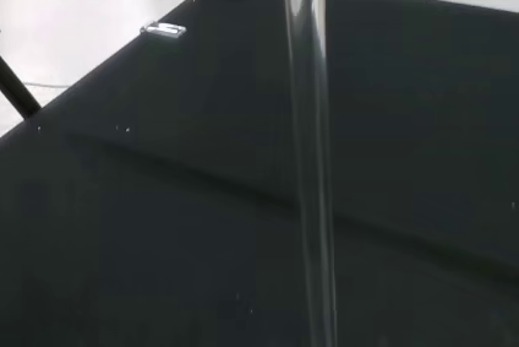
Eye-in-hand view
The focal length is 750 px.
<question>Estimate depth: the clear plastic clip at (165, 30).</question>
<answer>about 0.766 meters</answer>
